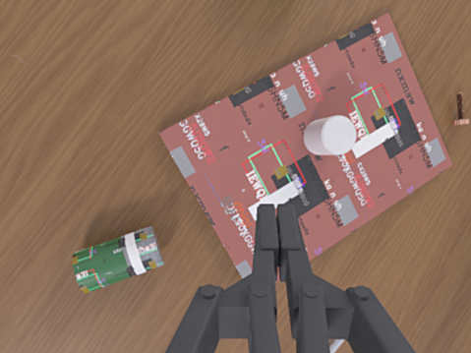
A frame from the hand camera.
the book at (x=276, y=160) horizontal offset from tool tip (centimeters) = 1.2 right
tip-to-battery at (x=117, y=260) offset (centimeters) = 11.1 left, 9.3 down, 7.7 forward
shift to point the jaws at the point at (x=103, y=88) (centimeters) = 13.1 left, 1.4 up
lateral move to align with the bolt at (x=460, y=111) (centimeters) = 20.7 right
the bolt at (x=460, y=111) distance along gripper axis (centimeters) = 23.2
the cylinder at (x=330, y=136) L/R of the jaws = right
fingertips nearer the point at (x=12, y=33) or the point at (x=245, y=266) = point at (x=245, y=266)
